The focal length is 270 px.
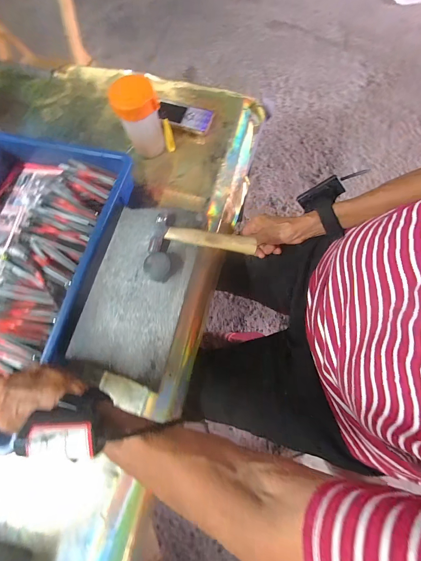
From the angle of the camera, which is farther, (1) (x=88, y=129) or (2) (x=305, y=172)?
(2) (x=305, y=172)

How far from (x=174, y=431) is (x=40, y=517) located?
28.0 cm

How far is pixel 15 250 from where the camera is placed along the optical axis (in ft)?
1.254

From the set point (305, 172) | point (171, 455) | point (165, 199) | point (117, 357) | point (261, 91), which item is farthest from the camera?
point (261, 91)

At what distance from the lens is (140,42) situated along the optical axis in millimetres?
1300

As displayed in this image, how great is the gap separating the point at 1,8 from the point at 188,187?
3.400 ft

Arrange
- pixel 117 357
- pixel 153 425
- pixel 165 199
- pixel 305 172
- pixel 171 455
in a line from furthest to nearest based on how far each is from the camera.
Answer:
pixel 305 172 > pixel 165 199 > pixel 117 357 > pixel 153 425 > pixel 171 455

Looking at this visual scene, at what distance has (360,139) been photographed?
1067 millimetres

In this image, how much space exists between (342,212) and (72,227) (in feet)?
1.338

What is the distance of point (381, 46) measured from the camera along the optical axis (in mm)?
1165

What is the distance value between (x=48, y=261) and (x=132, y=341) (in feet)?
0.572

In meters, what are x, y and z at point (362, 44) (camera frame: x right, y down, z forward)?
(0.725, -1.140, 1.174)

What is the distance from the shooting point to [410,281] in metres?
0.247

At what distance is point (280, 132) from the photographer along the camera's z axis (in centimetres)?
110.3

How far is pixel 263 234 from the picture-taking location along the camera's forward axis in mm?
436

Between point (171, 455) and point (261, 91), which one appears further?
point (261, 91)

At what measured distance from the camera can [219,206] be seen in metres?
0.474

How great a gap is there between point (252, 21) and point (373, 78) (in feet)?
2.285

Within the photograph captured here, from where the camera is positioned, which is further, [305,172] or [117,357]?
[305,172]

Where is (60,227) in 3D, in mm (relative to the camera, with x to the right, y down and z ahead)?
(-234, -87, 399)

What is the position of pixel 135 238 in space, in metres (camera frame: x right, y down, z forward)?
(-0.114, -0.068, 0.398)

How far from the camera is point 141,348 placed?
0.367 metres

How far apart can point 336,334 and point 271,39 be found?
1561 millimetres
